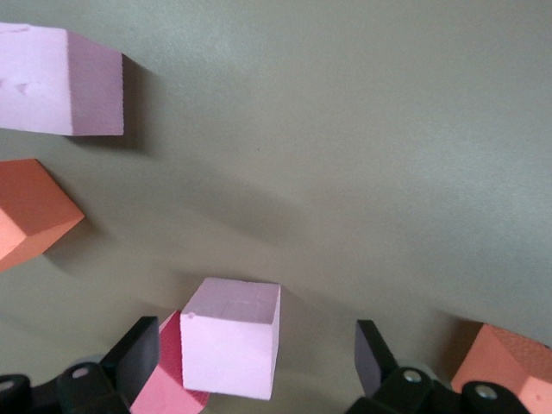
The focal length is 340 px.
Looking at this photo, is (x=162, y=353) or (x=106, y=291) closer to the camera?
(x=162, y=353)

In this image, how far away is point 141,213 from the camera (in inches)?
10.77

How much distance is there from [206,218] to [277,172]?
0.224ft

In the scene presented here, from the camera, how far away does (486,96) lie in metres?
0.226

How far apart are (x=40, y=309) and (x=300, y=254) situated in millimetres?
248

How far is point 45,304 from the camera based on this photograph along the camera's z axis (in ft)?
1.001

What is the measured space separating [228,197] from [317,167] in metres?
0.073

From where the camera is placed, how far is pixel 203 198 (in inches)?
10.43

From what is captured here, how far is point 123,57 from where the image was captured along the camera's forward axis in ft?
0.808

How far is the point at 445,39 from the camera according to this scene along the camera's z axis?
0.725 feet

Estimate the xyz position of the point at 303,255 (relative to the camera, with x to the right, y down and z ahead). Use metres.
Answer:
(0.019, 0.036, 0.267)

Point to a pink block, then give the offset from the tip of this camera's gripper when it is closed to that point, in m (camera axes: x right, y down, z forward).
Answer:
[231,337], offset (-0.021, 0.023, 0.059)

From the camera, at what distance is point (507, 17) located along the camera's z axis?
214 millimetres

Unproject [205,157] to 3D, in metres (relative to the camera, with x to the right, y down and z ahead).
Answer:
(-0.056, -0.041, 0.257)

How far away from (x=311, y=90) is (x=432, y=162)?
0.101m

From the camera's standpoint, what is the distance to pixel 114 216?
277 millimetres

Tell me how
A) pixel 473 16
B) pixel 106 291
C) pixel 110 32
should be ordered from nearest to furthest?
pixel 473 16 → pixel 110 32 → pixel 106 291

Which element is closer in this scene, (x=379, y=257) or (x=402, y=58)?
(x=402, y=58)

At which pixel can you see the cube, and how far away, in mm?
(255, 363), 225 mm
